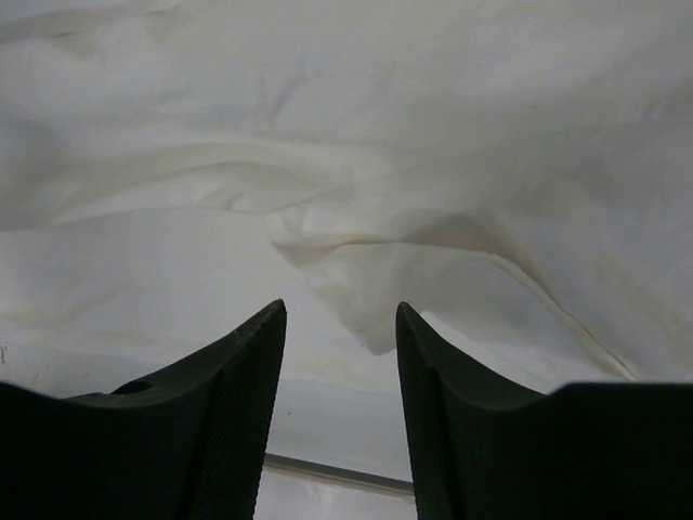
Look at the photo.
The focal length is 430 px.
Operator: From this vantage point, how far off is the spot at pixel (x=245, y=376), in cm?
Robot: 9.5cm.
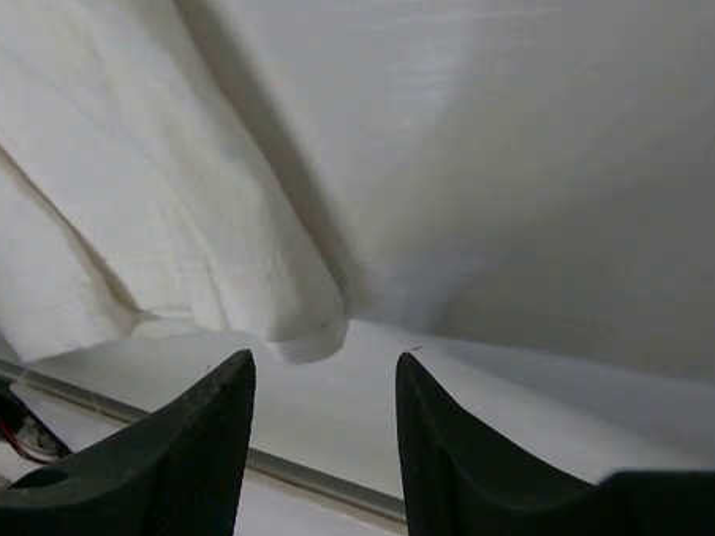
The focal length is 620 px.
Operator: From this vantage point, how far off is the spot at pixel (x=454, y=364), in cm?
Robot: 15.6cm.
